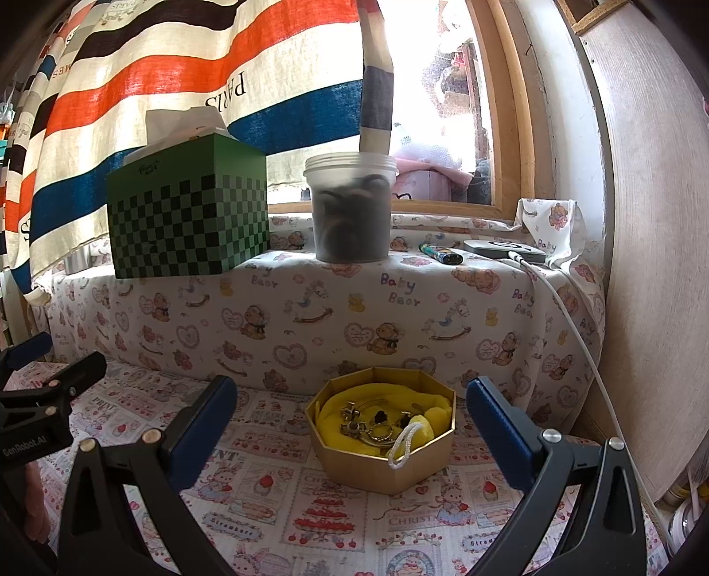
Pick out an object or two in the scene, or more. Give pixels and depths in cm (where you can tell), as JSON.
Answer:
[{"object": "white cable", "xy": [544, 282]}, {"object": "lighter", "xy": [440, 254], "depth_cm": 25.7}, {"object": "wooden panel", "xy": [655, 266]}, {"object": "translucent lidded tub", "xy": [350, 208], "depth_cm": 24.0}, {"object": "octagonal gold cardboard box", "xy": [385, 468], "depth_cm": 14.9}]

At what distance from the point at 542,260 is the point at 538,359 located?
0.369ft

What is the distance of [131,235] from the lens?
218 millimetres

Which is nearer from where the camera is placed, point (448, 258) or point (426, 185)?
point (448, 258)

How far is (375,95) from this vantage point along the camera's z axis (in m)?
0.201

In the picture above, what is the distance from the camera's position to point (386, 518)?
5.42 inches

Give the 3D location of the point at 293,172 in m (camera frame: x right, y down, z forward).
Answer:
(-0.073, -0.156, 0.304)

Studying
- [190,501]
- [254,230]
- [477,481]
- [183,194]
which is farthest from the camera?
[254,230]

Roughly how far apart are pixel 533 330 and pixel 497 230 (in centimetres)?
16.0

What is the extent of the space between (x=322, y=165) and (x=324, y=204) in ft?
0.124

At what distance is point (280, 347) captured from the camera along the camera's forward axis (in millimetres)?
267

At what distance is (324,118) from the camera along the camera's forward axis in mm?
245

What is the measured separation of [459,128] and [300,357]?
43.3 cm

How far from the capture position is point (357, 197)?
237 millimetres

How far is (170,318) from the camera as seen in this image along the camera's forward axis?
10.71 inches

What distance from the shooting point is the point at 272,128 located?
27.2cm

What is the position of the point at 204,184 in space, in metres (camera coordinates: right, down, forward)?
(-0.131, -0.101, 0.200)

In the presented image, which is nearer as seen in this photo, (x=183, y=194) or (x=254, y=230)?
(x=183, y=194)
